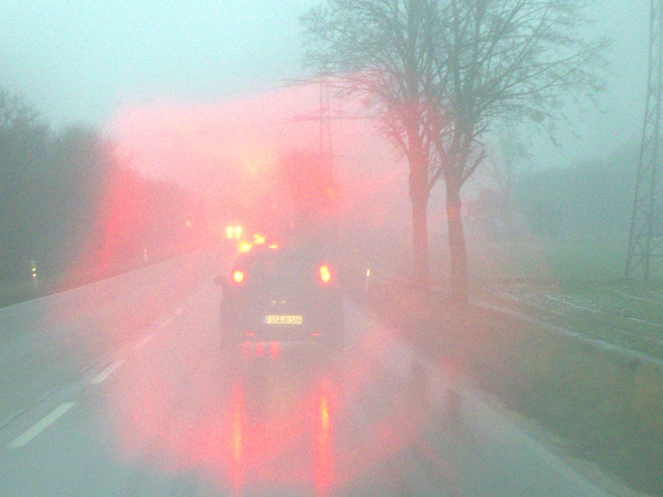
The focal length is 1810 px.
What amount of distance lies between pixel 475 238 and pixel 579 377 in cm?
2618

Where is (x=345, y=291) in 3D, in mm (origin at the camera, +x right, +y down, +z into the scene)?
(174, 545, 23075)

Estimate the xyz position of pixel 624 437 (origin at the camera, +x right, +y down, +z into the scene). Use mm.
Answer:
(2290, 1470, 14226)

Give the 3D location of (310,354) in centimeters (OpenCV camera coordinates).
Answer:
(-26, 133, 2296)

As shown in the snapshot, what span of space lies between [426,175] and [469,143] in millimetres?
14569

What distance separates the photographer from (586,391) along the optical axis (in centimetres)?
1725

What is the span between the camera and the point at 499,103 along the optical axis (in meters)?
43.8

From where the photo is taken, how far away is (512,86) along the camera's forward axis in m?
43.5

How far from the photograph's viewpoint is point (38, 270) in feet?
167

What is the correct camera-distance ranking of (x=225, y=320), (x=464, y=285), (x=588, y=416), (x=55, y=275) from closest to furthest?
(x=588, y=416) < (x=225, y=320) < (x=464, y=285) < (x=55, y=275)

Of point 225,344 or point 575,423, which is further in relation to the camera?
point 225,344

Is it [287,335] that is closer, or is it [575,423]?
[575,423]

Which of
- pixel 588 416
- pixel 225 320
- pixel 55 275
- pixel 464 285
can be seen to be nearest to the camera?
pixel 588 416

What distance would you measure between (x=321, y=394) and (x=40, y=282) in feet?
96.2

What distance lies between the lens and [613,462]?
43.3 ft

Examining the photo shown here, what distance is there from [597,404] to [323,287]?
23.8 ft

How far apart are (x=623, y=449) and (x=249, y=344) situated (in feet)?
32.3

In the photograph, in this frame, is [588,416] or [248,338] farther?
[248,338]

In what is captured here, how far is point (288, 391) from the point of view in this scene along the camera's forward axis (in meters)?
23.0

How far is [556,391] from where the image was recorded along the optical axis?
17658 mm

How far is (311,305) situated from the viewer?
23.0 m

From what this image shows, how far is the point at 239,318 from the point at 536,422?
25.3 feet

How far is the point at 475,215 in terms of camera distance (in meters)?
44.0
